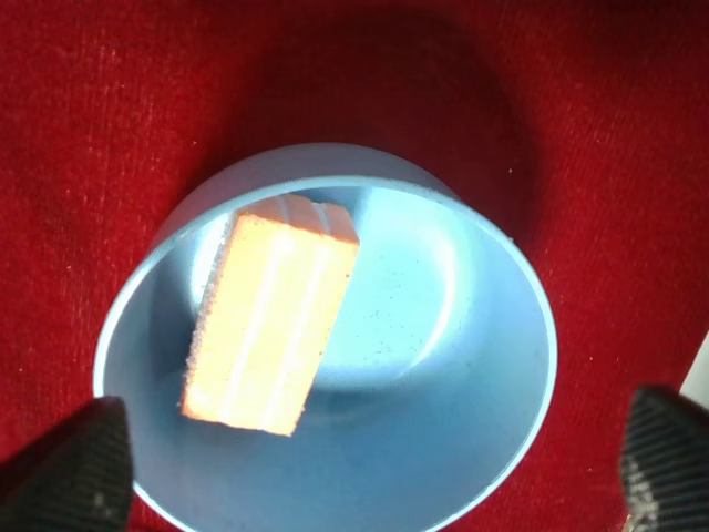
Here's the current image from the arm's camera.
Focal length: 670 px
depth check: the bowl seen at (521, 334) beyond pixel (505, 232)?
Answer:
no
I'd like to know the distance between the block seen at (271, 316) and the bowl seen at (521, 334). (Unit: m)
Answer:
0.069
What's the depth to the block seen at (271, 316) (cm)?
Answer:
18.2
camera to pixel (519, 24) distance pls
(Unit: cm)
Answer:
19.4
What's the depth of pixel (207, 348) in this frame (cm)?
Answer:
18.3
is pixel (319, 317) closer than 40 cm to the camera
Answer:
yes
